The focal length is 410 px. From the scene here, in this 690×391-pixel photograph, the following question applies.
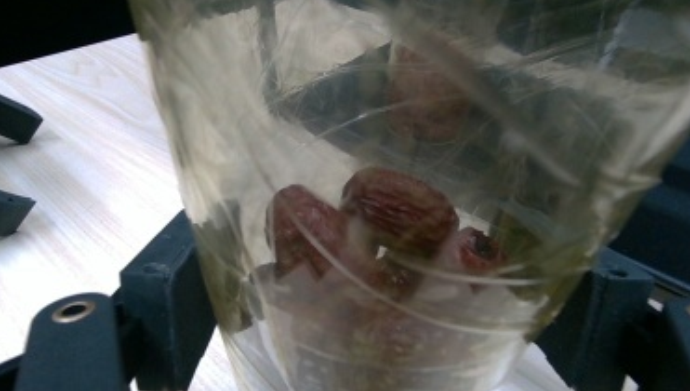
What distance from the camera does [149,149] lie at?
0.271 metres

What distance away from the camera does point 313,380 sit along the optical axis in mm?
69

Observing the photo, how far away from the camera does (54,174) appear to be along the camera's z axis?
0.810ft

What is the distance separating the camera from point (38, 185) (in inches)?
9.37

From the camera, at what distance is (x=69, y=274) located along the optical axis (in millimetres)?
189

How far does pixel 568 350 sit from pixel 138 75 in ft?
1.274

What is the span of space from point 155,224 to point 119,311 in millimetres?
166

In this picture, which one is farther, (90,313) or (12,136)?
(12,136)

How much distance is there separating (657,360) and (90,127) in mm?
335

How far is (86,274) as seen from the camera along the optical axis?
0.190 meters

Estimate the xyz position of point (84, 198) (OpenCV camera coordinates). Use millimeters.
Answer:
(-154, 2, 231)

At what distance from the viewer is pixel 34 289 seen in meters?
0.180

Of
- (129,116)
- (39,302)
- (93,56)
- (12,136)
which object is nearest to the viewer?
(39,302)

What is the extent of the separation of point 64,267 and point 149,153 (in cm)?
9.9

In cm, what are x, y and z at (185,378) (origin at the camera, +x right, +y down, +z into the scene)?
(-2.9, 3.3, 7.1)

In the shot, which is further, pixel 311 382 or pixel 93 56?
pixel 93 56

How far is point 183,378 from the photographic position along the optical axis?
70 millimetres

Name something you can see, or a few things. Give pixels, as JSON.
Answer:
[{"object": "jar", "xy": [408, 216]}]
